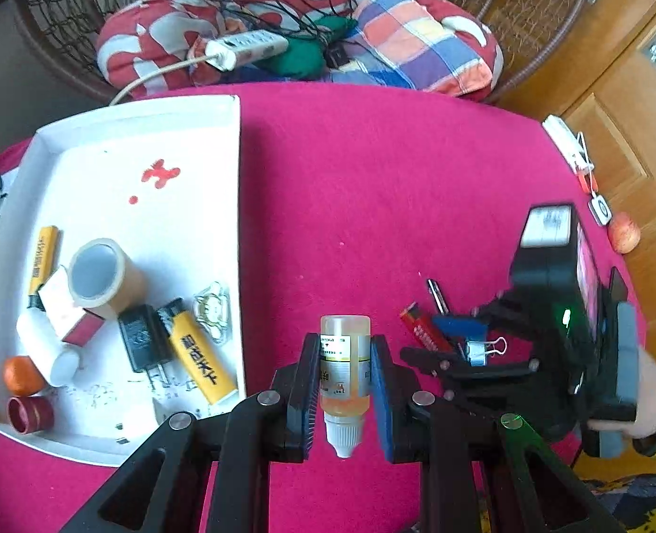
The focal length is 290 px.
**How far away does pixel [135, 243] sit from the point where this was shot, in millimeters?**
It's 206 mm away.

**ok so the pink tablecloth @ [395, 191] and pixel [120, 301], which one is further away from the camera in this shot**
The pink tablecloth @ [395, 191] sits farther back.

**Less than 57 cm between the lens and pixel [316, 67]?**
yes

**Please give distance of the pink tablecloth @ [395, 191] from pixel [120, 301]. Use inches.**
10.5 in or so.

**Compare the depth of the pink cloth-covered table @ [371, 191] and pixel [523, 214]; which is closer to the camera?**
It's the pink cloth-covered table @ [371, 191].

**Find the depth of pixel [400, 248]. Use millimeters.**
It's about 265 mm away.

